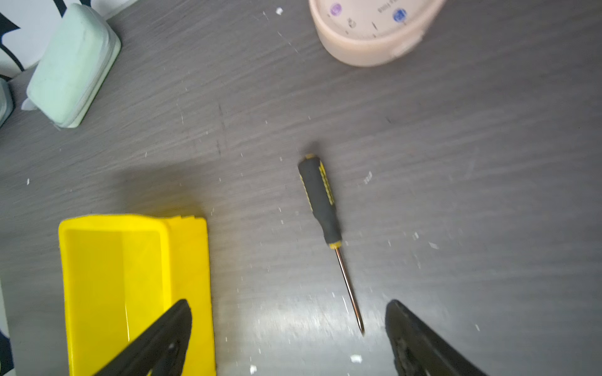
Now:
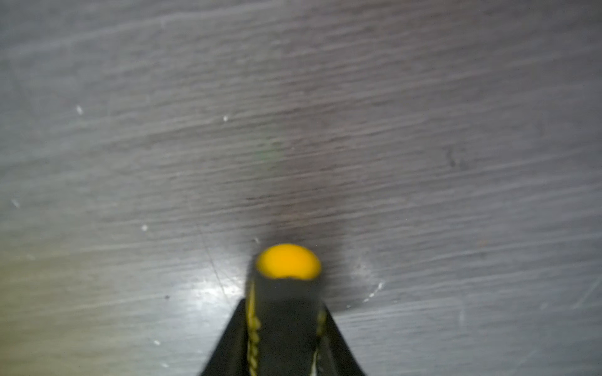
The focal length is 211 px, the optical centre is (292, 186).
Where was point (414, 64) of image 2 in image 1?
[372, 89]
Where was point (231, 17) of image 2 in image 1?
[316, 87]
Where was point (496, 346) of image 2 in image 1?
[436, 198]
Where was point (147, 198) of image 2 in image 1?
[288, 144]
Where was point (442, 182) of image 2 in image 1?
[391, 125]
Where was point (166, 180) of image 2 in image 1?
[294, 137]
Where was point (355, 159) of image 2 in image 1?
[357, 122]
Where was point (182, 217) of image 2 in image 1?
[298, 150]
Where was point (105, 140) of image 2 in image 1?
[277, 127]
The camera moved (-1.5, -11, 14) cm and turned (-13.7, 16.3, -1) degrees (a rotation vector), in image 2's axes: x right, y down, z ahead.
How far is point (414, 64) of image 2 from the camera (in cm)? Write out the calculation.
In image 1: (372, 89)
Lens distortion: small, but non-square pixels can throw off triangulation
Estimated depth ≈ 7.0 cm
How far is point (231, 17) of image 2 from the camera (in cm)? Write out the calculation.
In image 1: (316, 87)
Lens distortion: small, but non-square pixels can throw off triangulation
Estimated depth ≈ 6.8 cm
